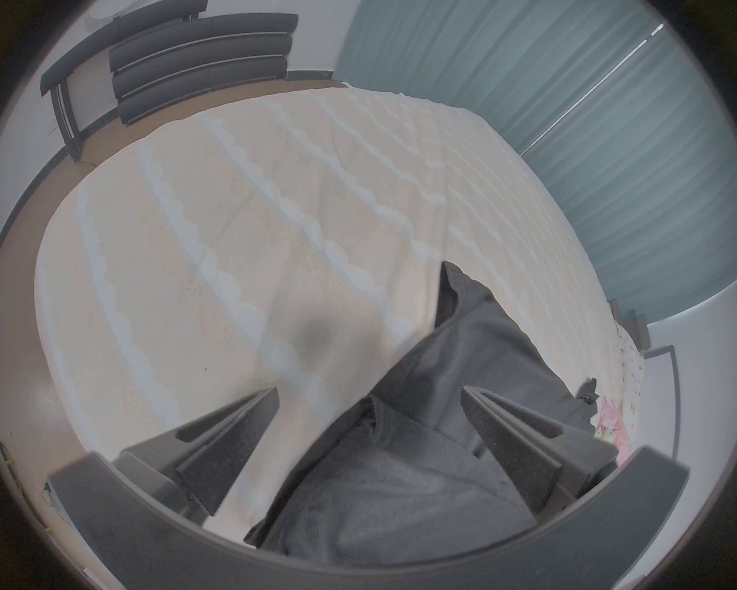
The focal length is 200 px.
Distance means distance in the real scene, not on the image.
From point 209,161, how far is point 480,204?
356 mm

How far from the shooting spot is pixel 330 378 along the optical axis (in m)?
0.120

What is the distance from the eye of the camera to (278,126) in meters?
0.174

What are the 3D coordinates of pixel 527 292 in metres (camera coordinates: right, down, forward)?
(0.235, -0.004, 0.244)

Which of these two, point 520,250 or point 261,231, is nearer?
point 261,231

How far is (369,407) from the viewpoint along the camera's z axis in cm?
11.5

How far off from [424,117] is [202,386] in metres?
0.564

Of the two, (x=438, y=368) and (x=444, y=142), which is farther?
(x=444, y=142)

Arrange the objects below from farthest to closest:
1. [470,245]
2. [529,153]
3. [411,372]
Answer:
[529,153], [470,245], [411,372]

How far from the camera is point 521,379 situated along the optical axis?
0.545 feet

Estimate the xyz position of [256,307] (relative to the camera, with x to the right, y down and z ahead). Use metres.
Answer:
(-0.070, 0.008, 0.117)

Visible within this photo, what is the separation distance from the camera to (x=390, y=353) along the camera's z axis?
14.0cm

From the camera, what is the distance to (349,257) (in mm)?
154

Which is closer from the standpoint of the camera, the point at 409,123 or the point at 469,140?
the point at 409,123

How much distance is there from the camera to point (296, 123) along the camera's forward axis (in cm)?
18.6

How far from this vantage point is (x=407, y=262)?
6.83 inches

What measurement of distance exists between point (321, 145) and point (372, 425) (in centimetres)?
26.7

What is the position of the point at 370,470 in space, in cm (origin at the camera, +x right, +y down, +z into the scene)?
(0.2, 11.0, 10.0)

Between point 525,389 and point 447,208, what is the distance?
0.228 metres

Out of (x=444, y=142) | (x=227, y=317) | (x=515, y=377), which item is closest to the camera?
(x=227, y=317)

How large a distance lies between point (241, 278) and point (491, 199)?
39.2 cm

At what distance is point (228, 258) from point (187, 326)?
5.2 cm

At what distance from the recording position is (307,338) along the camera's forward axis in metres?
0.123
